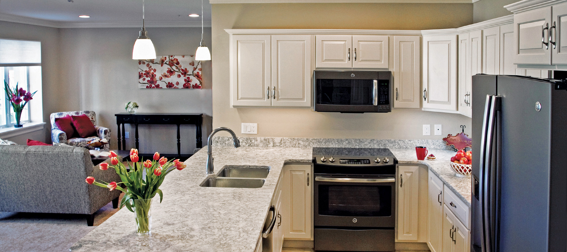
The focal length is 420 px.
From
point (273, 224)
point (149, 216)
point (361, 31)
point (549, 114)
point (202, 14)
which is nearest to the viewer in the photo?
point (549, 114)

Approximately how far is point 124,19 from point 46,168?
3.58m

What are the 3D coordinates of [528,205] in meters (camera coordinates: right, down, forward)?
(0.77, 0.25, 1.34)

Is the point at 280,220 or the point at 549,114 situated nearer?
the point at 549,114

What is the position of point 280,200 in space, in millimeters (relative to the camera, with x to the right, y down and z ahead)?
(-20, 556, 3180)

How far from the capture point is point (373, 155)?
3701 millimetres

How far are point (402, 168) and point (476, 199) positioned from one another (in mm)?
1643

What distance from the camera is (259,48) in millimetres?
3668

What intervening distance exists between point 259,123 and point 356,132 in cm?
92

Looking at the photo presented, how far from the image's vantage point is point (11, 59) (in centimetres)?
637

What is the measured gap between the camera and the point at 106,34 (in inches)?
289

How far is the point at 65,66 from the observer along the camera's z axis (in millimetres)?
7441

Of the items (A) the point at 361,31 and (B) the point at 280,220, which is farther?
(A) the point at 361,31

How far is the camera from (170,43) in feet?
23.8

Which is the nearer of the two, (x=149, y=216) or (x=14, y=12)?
(x=149, y=216)

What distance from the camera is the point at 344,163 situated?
3451 millimetres

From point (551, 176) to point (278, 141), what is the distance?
296 cm

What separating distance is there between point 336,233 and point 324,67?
4.60 ft

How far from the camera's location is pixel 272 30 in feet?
11.9

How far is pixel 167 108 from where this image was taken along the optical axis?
740 centimetres

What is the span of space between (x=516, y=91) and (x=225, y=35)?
115 inches

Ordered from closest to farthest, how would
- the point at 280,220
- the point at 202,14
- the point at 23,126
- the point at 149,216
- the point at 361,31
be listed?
the point at 149,216 → the point at 280,220 → the point at 361,31 → the point at 202,14 → the point at 23,126

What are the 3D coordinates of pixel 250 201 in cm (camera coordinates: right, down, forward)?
(-18, 40, 225)
